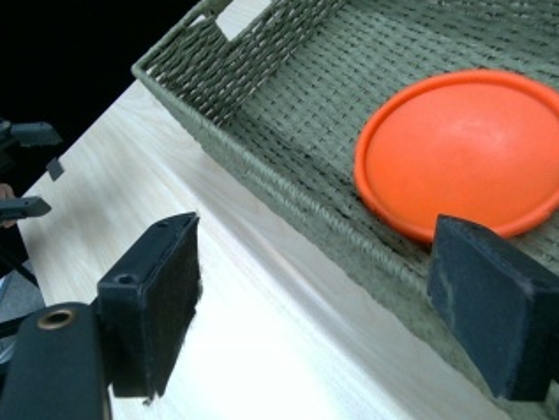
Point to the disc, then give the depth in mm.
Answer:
(471, 149), 276 mm

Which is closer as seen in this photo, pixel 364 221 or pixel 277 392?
pixel 277 392

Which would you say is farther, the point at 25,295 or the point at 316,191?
the point at 25,295

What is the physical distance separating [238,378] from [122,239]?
0.710 ft

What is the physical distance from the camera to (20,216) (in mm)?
344

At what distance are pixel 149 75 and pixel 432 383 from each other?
12.25 inches

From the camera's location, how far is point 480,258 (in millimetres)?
79

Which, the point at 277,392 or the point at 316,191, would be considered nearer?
the point at 277,392

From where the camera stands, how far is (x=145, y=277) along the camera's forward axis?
68 mm

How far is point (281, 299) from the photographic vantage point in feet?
1.001

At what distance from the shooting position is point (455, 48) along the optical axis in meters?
0.338

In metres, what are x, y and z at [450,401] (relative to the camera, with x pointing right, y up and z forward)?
(0.101, -0.114, 0.227)

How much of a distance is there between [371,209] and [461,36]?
0.193 metres

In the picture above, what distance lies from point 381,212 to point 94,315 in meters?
0.229

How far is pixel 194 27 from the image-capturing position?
1.136ft

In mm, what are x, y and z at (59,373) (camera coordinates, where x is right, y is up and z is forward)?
(-31, -23, 53)

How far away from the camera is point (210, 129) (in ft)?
0.816

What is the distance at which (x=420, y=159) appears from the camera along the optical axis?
0.942 feet
